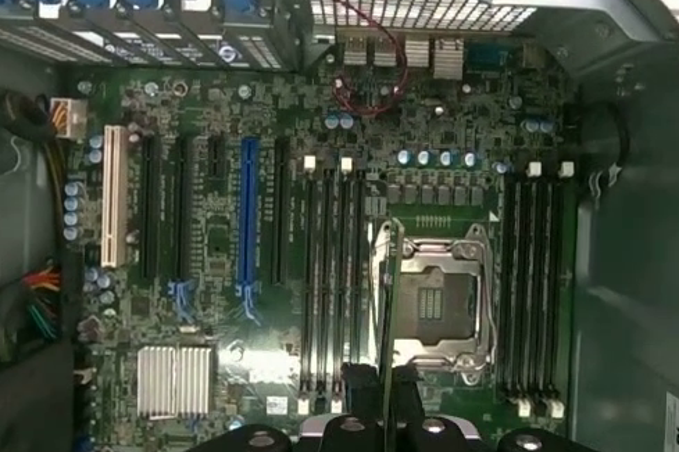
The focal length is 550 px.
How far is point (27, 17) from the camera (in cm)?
23.4
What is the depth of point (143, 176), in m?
0.34
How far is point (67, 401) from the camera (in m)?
0.31
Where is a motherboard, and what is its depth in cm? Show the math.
Position in the image: (236, 200)
Endpoints: (83, 279), (572, 247)
Apparent size = √((572 - 83)² + (279 - 247)²) = 490 px
Actual size ≈ 30.7 cm
Depth = focal length × actual size / apparent size = 550 × 30.7 / 490 = 34.5 cm
